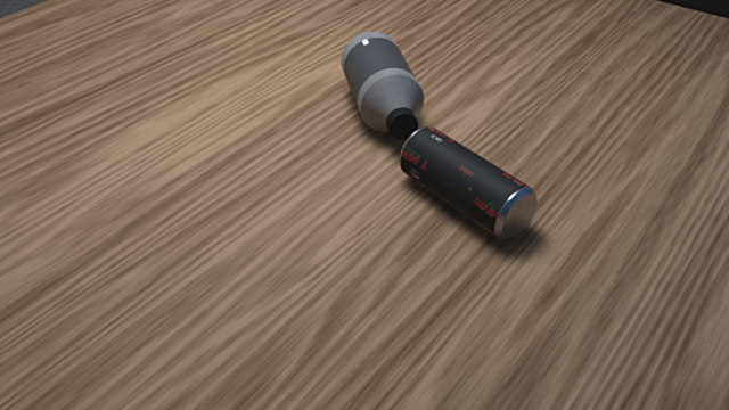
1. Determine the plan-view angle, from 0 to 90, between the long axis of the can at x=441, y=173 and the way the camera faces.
40 degrees
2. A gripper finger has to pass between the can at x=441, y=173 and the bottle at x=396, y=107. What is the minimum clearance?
2.3 centimeters
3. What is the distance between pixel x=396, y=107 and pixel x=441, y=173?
10.9 centimeters
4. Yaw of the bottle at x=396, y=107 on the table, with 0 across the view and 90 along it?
77 degrees
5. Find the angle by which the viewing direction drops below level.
38 degrees
